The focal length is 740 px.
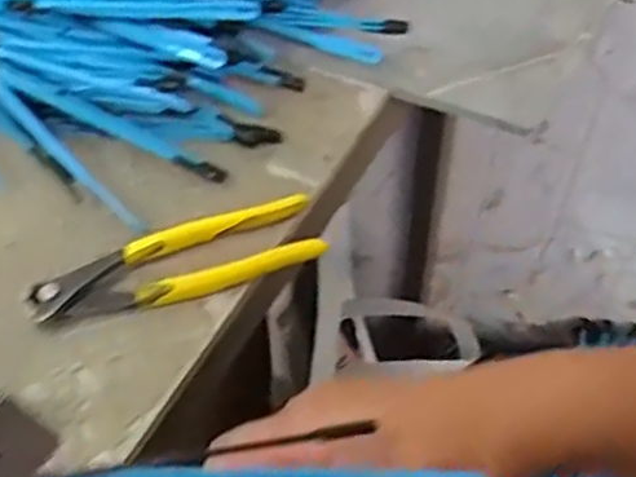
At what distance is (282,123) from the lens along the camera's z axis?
1.594 feet

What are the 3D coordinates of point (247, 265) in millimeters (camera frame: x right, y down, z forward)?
(-40, 15, 411)

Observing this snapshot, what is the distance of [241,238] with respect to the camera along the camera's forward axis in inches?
16.79

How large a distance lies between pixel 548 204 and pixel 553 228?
0.110ft

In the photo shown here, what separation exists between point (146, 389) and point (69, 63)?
0.22 metres

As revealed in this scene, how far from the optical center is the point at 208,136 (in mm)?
466

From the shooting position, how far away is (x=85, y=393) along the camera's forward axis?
372mm

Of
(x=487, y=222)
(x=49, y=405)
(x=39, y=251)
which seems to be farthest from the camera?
(x=487, y=222)

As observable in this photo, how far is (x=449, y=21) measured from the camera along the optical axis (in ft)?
1.85

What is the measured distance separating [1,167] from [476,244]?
556mm

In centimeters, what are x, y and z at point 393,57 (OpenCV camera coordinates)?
(5.1, -12.4, 50.7)

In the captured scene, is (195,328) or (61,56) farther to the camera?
(61,56)

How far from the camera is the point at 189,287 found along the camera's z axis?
0.40 metres

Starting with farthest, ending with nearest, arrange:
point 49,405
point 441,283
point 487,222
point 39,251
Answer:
point 441,283 > point 487,222 > point 39,251 > point 49,405

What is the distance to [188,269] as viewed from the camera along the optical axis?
1.369ft

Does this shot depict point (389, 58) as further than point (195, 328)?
Yes

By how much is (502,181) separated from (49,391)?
0.55 metres

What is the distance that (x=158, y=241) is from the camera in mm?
416

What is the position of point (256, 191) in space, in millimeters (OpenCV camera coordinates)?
(-38, -29, 453)

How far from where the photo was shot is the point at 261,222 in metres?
0.43

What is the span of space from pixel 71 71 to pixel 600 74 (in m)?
0.43

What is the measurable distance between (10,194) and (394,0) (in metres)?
0.32

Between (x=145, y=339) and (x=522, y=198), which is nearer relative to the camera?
(x=145, y=339)
